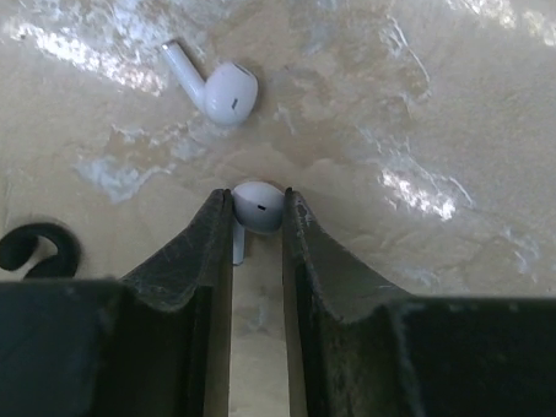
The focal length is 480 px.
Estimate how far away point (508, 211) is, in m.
0.15
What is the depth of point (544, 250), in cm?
14.9
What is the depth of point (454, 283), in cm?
15.6
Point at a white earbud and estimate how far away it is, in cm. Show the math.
Pixel: (225, 96)
Edges: (174, 72), (252, 104)
Size in pixels = √((252 - 174)² + (104 - 72)²) = 84 px
Actual size ≈ 2.5 cm
Depth = focal length · actual size / size in pixels = 480 · 2.5 / 84 = 14.3 cm
